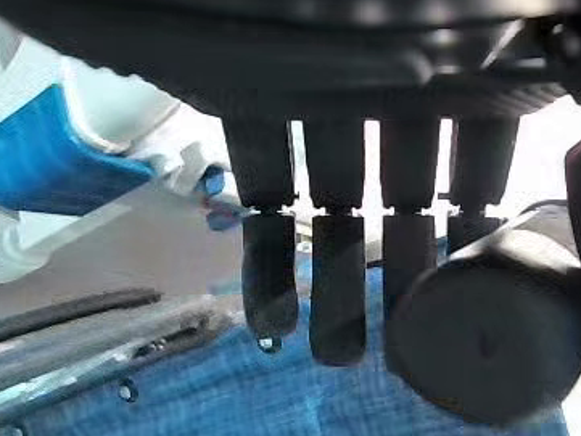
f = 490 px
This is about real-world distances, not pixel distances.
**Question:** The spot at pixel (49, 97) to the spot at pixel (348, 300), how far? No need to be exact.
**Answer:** 0.33m

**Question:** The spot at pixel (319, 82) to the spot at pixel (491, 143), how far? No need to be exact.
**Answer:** 0.06m

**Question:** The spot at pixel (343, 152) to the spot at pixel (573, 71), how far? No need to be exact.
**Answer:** 0.06m

